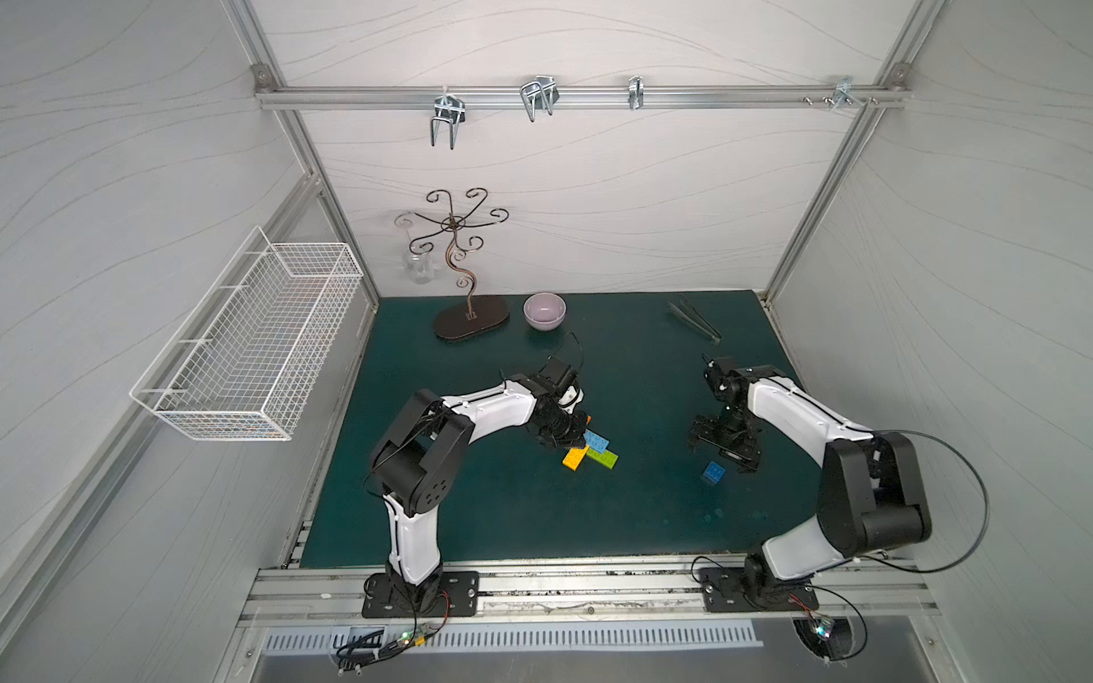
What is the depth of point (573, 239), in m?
1.13
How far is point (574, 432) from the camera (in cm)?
82.2
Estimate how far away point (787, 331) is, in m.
1.22
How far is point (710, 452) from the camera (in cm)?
80.2
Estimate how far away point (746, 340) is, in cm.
114.8
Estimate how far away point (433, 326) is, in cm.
114.7
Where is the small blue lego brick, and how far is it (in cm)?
(714, 472), 88.6 cm
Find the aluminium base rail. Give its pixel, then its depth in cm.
(665, 590), 77.2 cm
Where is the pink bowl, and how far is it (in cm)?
(543, 312), 115.9 cm
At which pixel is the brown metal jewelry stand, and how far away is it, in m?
(456, 324), 1.143 m
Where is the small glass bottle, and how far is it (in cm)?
(419, 266), 99.6 cm
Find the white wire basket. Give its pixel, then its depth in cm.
(291, 305), 77.7 cm
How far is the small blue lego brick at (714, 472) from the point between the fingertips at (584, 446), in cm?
28.0
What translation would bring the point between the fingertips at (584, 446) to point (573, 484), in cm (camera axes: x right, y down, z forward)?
-2.4, 7.6, -2.0
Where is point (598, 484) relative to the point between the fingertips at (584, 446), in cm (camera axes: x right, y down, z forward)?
2.9, 7.7, -1.7
